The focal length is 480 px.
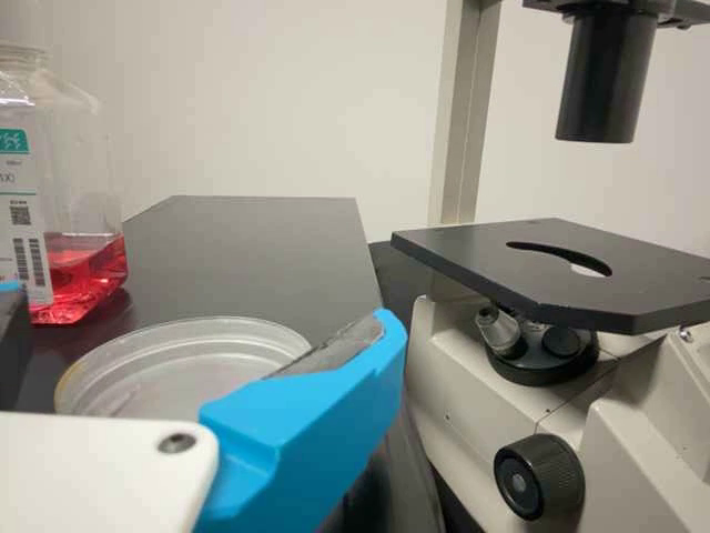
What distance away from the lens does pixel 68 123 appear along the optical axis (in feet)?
0.853

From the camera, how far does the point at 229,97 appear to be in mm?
1035

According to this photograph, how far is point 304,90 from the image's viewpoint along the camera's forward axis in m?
1.041

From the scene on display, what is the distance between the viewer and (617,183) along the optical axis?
1.084 m

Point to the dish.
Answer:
(176,361)

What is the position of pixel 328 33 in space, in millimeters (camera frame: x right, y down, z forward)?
(-56, -481, 1012)

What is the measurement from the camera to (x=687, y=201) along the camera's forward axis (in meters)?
1.101

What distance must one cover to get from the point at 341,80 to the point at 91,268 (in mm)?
864

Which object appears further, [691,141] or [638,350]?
[691,141]

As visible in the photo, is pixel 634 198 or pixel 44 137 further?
pixel 634 198

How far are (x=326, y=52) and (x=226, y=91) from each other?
22.7cm

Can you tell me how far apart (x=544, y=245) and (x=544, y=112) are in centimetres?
77.9

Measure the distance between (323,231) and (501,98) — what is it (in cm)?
70.9

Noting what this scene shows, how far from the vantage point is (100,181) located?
29.3 cm

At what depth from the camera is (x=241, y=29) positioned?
99.9 centimetres

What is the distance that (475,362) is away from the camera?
37.2cm

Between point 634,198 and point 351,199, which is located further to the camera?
point 634,198

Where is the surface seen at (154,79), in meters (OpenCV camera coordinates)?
(-0.420, -0.388, 1.018)
